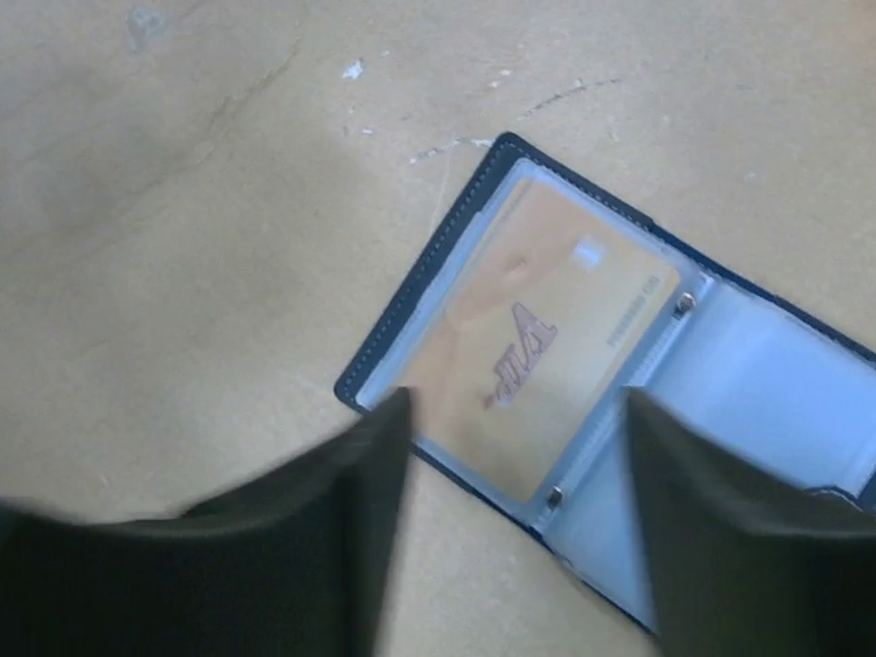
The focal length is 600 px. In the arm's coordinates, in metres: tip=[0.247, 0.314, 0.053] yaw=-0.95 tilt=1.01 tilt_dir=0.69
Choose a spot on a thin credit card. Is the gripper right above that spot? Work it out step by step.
Thin credit card: at (563, 288)
Going straight down, the gripper lands at: (532, 400)
Gap right in the picture: about 0.009 m
Gap up in the picture: about 0.035 m
Picture right, in the arm's axes = (cos(yaw), sin(yaw)) = (cos(-0.95), sin(-0.95)) = (0.582, -0.813)
Picture up, in the arm's axes = (-sin(yaw), cos(yaw)) = (0.813, 0.582)
Move = gap right * picture right + gap up * picture up = 0.009 * (0.582, -0.813) + 0.035 * (0.813, 0.582) = (0.034, 0.013) m
Target = tip + move = (0.247, 0.314) + (0.034, 0.013) = (0.281, 0.327) m
Distance to move = sqrt(0.034^2 + 0.013^2) = 0.036 m
Lined up (within 0.02 m)? 0.036 >= 0.02, so no
